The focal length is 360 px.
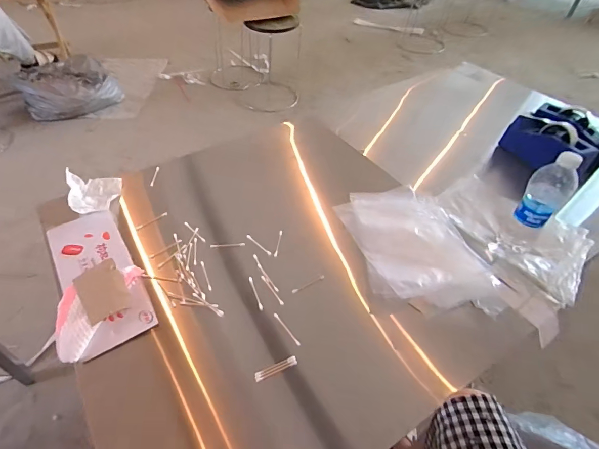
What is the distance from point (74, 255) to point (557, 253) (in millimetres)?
999

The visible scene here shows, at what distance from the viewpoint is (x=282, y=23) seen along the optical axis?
1.932 metres

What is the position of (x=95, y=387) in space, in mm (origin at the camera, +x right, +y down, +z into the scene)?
(-322, 255, 535)

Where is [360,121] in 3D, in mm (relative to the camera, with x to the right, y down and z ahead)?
(365, -635, 2239)

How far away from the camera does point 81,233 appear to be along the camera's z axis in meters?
0.728

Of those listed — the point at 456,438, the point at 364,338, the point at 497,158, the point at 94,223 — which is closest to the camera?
the point at 456,438

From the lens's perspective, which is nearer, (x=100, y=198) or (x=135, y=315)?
(x=135, y=315)

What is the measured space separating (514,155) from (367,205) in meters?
0.572

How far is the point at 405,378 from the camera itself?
0.606 metres

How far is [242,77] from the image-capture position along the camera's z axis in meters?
2.423

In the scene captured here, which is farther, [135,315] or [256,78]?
[256,78]

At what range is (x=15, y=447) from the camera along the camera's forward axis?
2.906 ft

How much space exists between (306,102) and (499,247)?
1946 mm

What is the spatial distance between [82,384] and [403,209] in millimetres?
682

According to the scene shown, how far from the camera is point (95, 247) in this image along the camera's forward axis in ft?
2.337

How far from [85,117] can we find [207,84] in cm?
79.8

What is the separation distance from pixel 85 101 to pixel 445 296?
83.66 inches

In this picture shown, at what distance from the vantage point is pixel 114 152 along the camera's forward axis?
2.075 m

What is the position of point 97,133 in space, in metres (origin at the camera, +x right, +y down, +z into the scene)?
(-1.250, -0.562, 2.101)

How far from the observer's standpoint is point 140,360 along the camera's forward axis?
1.872 ft

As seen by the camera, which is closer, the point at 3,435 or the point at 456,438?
the point at 456,438

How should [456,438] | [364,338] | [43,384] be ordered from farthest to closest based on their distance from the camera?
[43,384], [364,338], [456,438]

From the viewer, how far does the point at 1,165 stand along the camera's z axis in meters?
1.759
